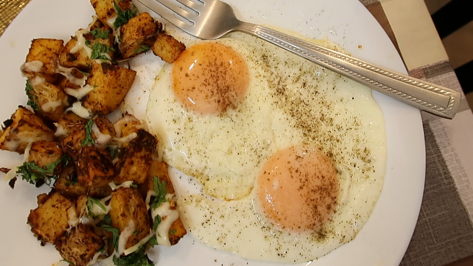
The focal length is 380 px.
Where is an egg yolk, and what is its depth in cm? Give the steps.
Pixel: (298, 189)
Endpoints: (294, 147), (303, 230)
Apparent size = √((303 − 294)² + (230 − 147)²) = 83 px
Physical size ≈ 4.5 cm
Depth = focal length × physical size / apparent size = 380 × 4.5 / 83 = 20.6 cm
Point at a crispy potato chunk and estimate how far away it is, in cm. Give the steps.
Pixel: (129, 212)
Endpoints: (120, 187), (139, 241)
Apparent size = √((139 − 120)² + (241 − 187)²) = 57 px
Physical size ≈ 2.7 cm
Depth = focal length × physical size / apparent size = 380 × 2.7 / 57 = 18.0 cm
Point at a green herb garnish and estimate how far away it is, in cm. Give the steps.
Pixel: (31, 96)
Endpoints: (26, 80), (35, 110)
Apparent size = √((35 − 26)² + (110 − 80)²) = 31 px
Physical size ≈ 1.6 cm
Depth = focal length × physical size / apparent size = 380 × 1.6 / 31 = 19.6 cm
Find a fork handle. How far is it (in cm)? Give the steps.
Pixel: (365, 73)
Endpoints: (239, 25), (458, 107)
Apparent size = √((458 − 239)² + (107 − 25)²) = 234 px
Physical size ≈ 12.4 cm
Depth = focal length × physical size / apparent size = 380 × 12.4 / 234 = 20.1 cm
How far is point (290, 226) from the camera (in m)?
0.20
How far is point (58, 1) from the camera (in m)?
0.22
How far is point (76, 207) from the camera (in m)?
0.19
